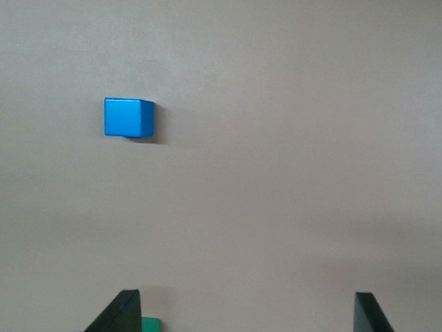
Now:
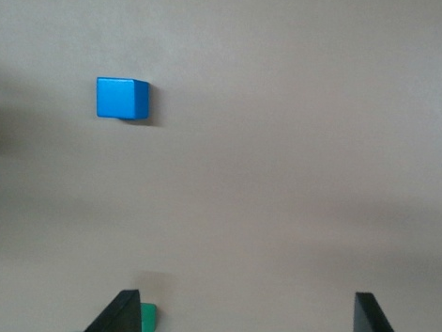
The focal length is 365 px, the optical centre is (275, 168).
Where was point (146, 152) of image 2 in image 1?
[152, 169]
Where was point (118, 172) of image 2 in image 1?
[124, 189]
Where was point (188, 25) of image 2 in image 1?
[191, 48]
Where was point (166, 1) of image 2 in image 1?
[171, 25]
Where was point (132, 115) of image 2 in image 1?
[138, 133]
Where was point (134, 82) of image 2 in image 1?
[140, 102]
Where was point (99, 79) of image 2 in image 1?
[106, 99]
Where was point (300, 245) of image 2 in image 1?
[302, 257]
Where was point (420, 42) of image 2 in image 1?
[414, 61]
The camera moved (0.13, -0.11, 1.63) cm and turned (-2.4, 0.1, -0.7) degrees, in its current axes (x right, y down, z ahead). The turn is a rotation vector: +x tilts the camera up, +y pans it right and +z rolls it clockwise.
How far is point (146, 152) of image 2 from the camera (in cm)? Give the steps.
Same point in image 1: (152, 169)
Lens distortion: small
Without the rotation = (152, 169) rotated by (2.4, -0.1, 0.7) degrees = (151, 152)
Parallax in x = 151 - 146 = 5 px, too small to triangulate
Estimated depth ≈ 51.8 cm
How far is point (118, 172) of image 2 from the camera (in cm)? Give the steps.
Same point in image 1: (124, 189)
Lens distortion: small
Without the rotation = (124, 189) rotated by (2.4, -0.1, 0.7) degrees = (123, 172)
Parallax in x = 123 - 118 = 5 px, too small to triangulate
Estimated depth ≈ 52.2 cm
